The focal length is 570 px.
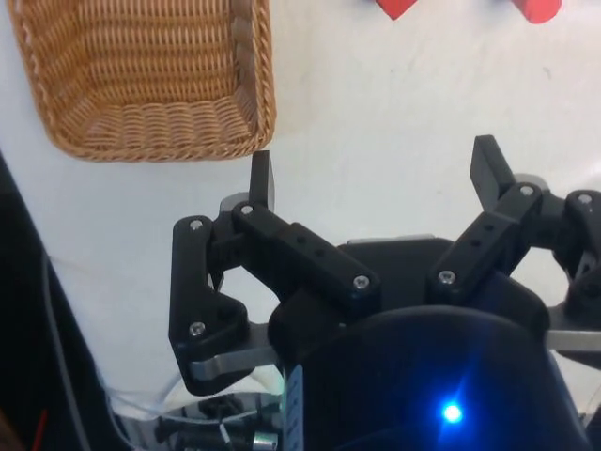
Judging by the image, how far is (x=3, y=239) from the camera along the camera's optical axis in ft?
3.45

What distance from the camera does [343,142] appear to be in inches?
22.90

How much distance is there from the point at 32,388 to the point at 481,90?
952 millimetres

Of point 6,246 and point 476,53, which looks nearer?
point 476,53

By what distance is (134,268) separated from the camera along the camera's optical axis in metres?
0.69

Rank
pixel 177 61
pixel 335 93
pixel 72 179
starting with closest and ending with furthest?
pixel 177 61 → pixel 335 93 → pixel 72 179

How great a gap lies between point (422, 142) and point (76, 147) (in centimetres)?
33.1

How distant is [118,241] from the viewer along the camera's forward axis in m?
0.66

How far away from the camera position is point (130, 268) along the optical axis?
0.69 meters

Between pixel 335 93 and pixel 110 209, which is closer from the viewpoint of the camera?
pixel 335 93

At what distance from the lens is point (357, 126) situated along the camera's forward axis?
569 millimetres

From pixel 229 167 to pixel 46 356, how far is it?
0.73 meters

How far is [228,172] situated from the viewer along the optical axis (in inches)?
23.60

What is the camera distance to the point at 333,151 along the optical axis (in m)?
0.59

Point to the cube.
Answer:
(399, 7)

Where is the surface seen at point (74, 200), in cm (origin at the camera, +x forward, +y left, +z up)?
(61.3, 24.3, 3.7)

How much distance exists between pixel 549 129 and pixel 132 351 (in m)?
0.60

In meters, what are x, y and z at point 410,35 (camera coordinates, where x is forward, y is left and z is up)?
(0.508, -0.096, 0.177)
